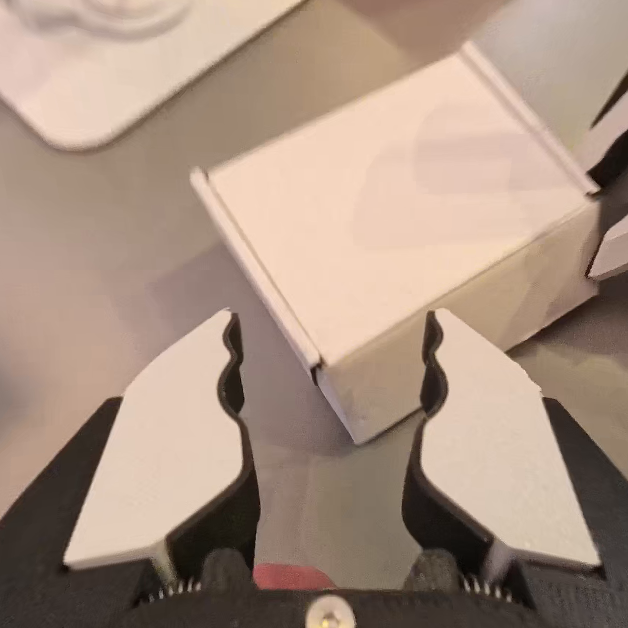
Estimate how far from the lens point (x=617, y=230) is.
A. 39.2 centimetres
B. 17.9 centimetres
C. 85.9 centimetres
B.
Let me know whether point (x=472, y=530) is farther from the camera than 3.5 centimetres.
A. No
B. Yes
B.
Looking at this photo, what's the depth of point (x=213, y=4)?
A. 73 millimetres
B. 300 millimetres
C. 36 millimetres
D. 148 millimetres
B.
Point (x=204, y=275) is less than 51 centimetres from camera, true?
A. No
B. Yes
B.
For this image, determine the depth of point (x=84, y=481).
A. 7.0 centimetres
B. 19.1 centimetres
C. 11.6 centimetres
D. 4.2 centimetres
A.
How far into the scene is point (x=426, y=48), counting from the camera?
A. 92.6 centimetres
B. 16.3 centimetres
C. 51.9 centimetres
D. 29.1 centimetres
D.
